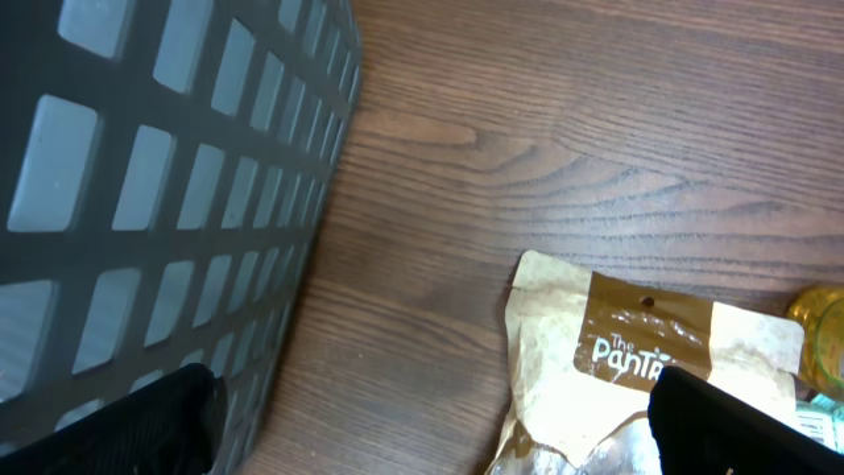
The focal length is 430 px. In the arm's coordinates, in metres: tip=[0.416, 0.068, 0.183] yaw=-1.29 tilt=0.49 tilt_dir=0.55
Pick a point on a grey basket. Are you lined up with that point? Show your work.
Grey basket: pixel (180, 99)
Where the gripper would land: (462, 296)
Error right in the image ~ -0.066 m
Error up in the image ~ 0.070 m
Image right, in the arm's axes = (cos(yaw), sin(yaw)) = (cos(-1.29), sin(-1.29)) = (0.277, -0.961)
Image up, in the arm's axes = (-sin(yaw), cos(yaw)) = (0.961, 0.277)
Move = error right * image right + error up * image up = -0.066 * (0.277, -0.961) + 0.070 * (0.961, 0.277) = (0.049, 0.083) m
Goal = tip + move = (0.416, 0.068) + (0.049, 0.083) = (0.465, 0.151) m
Length of the move = sqrt(0.049**2 + 0.083**2) = 0.096 m
Lined up (within 0.02 m)? 0.096 >= 0.02, so no
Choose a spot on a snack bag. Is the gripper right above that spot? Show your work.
Snack bag: pixel (599, 329)
Where the gripper would land: (462, 296)
Error right in the image ~ 0.078 m
Error up in the image ~ -0.013 m
Image right, in the arm's axes = (cos(yaw), sin(yaw)) = (cos(-1.29), sin(-1.29)) = (0.277, -0.961)
Image up, in the arm's axes = (-sin(yaw), cos(yaw)) = (0.961, 0.277)
Move = error right * image right + error up * image up = 0.078 * (0.277, -0.961) + (-0.013) * (0.961, 0.277) = (0.009, -0.079) m
Goal = tip + move = (0.416, 0.068) + (0.009, -0.079) = (0.425, -0.011) m
Length of the move = sqrt(0.009**2 + (-0.079)**2) = 0.080 m
Lined up (within 0.02 m)? 0.080 >= 0.02, so no
